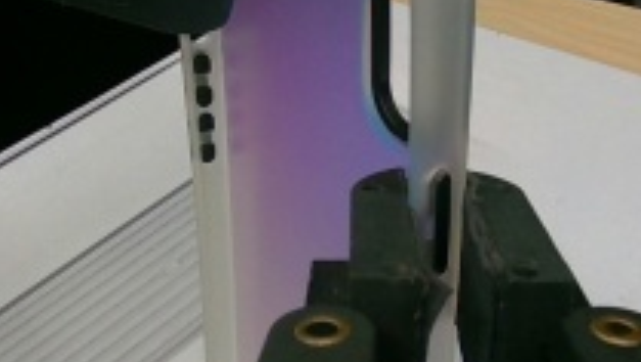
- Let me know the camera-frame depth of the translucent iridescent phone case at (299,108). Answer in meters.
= 0.135
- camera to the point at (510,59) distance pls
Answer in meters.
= 0.407
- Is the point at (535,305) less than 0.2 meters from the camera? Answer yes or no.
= yes
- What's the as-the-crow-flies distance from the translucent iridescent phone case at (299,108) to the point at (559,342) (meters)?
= 0.078
